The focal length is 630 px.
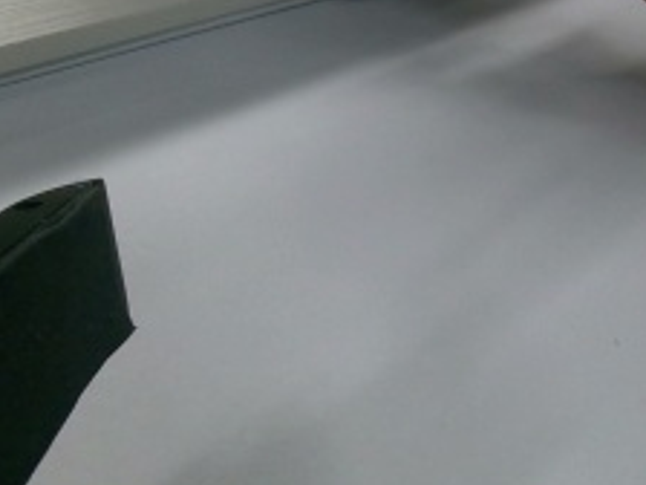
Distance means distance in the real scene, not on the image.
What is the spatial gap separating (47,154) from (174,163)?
0.116 feet

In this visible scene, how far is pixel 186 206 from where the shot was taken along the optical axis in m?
0.180

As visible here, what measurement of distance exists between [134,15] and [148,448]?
5.68 inches

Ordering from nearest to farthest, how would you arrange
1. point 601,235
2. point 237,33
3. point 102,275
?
point 102,275 → point 601,235 → point 237,33

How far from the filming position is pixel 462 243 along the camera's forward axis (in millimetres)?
185

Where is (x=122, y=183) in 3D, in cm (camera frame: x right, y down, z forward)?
(-5.7, -1.7, 18.3)

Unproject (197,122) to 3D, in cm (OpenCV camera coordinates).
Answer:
(-4.0, -3.9, 20.4)

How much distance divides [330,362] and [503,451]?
46 mm

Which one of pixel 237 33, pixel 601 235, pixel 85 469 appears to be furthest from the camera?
pixel 237 33

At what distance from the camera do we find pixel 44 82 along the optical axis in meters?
0.206

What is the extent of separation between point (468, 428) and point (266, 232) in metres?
0.075

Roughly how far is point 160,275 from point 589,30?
0.762 ft

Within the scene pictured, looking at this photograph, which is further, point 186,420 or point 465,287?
point 465,287

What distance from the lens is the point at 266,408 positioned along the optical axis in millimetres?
144

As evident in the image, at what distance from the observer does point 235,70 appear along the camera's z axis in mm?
225

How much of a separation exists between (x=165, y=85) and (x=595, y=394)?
6.45 inches

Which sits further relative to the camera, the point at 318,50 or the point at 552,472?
the point at 318,50

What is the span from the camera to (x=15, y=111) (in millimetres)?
196

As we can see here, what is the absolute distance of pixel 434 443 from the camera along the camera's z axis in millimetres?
143

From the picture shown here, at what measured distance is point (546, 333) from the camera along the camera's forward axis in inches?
6.58

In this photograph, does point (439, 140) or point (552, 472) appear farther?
point (439, 140)

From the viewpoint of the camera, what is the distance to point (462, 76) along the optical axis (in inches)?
9.56

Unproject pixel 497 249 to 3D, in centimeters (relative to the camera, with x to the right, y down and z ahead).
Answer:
(5.3, 0.2, 18.5)
